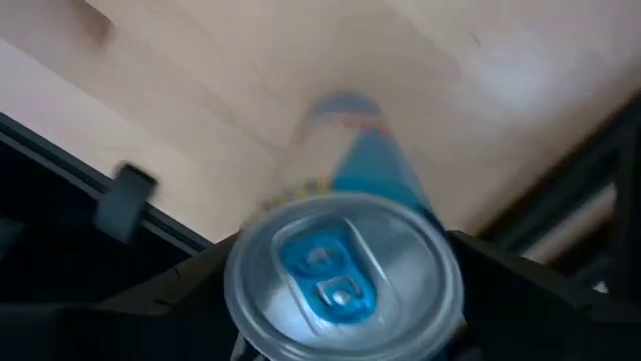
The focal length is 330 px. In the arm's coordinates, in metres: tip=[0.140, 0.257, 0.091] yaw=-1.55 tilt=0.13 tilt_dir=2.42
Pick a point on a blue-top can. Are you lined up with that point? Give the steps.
Blue-top can: at (341, 271)
Where the gripper would land: (354, 237)
Gap right in the picture: about -0.003 m
Gap up in the picture: about 0.004 m
Picture right, in the arm's axes = (cos(yaw), sin(yaw)) = (cos(-1.55), sin(-1.55)) = (0.021, -1.000)
Picture up, in the arm's axes = (-sin(yaw), cos(yaw)) = (1.000, 0.021)
Move = gap right * picture right + gap up * picture up = -0.003 * (0.021, -1.000) + 0.004 * (1.000, 0.021) = (0.004, 0.003) m
Goal = tip + move = (0.140, 0.257) + (0.004, 0.003) = (0.144, 0.260) m
Length of the move = sqrt(0.004^2 + 0.003^2) = 0.005 m
Lined up (within 0.02 m)? 0.005 < 0.02, so yes
